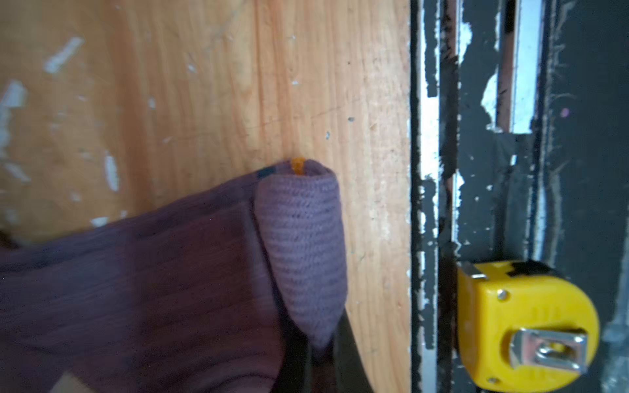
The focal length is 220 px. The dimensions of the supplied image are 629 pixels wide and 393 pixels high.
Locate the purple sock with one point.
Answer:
(299, 245)

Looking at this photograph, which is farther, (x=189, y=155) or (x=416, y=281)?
(x=416, y=281)

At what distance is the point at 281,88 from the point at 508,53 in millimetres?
109

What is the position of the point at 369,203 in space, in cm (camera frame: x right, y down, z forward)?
(2.4, 0.6, 10.8)

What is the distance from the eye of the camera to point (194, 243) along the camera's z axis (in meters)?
0.10

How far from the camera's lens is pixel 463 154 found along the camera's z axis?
0.367 ft

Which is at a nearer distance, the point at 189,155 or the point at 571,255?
the point at 189,155

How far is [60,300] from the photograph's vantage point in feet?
0.33

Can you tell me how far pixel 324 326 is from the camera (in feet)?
0.23

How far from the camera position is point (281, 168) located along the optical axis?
102 mm

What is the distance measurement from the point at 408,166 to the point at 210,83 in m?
0.10

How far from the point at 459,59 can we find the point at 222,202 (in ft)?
0.42

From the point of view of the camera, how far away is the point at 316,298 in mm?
72

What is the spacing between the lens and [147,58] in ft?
0.30

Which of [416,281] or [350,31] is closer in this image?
[350,31]

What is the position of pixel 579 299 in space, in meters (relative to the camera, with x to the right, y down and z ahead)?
(0.115, 0.046, 0.098)

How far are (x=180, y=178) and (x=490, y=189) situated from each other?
15.4 centimetres

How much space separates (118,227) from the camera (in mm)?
100
